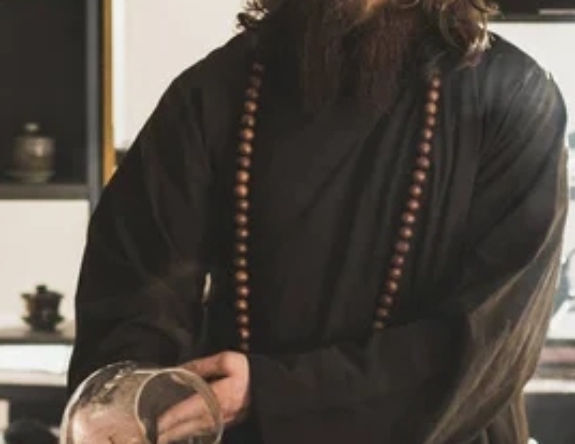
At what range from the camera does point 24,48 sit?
445cm

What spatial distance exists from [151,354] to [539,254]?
417 mm

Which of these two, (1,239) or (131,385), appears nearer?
(131,385)

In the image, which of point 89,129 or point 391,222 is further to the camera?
point 89,129

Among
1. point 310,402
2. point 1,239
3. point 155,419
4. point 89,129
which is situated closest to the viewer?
point 155,419

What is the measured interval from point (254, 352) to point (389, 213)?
22 centimetres

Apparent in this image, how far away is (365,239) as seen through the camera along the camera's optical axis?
211cm

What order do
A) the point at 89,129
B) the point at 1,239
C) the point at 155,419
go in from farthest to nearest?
the point at 1,239
the point at 89,129
the point at 155,419

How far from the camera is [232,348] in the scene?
2.16 metres

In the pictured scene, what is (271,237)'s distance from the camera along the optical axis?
214 cm

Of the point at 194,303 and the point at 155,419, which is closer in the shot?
the point at 155,419

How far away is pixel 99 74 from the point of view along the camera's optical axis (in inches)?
168

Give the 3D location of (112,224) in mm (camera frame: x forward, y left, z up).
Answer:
(2119, 195, -2)

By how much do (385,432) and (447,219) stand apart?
308 mm

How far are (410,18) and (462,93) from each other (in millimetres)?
103

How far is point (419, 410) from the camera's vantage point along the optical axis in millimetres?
1905

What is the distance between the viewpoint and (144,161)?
2.15 m

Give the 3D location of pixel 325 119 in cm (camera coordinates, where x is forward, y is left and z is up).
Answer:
(216, -4, 12)

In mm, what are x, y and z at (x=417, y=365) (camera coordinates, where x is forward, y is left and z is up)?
(1913, -129, -144)

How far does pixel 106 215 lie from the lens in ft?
7.00

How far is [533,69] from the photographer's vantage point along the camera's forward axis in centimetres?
215

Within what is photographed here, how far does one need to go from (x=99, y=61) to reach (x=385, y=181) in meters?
2.24

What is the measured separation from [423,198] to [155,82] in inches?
125
